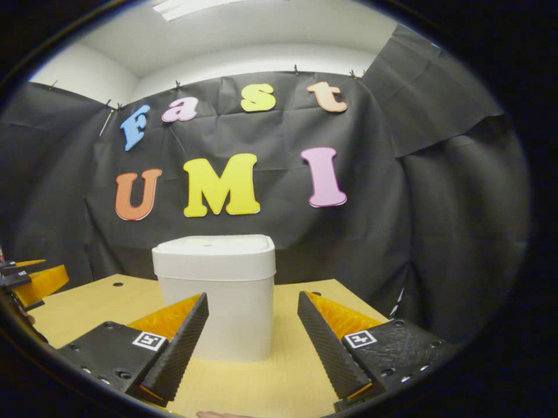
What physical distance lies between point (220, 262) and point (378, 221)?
758 mm

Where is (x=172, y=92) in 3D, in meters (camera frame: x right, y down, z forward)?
(-0.652, -0.891, 0.828)

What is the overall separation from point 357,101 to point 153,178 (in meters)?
1.196

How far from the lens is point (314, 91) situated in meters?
0.839

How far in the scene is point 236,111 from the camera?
33.39 inches

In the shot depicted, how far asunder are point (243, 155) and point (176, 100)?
663 mm

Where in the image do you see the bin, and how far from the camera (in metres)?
(216, 296), 0.235 metres

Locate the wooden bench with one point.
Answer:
(286, 371)

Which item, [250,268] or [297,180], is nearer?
[250,268]

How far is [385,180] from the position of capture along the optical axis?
2.548 ft

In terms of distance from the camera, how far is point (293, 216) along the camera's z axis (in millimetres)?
780

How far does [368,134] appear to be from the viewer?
31.47 inches

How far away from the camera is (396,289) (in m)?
0.742

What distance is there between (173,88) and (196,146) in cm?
65.1

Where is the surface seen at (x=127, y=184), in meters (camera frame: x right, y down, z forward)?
(-0.807, -0.164, 0.750)

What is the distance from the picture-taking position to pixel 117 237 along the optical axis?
2.281 feet

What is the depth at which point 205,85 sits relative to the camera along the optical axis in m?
0.857

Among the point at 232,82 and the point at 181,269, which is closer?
the point at 181,269
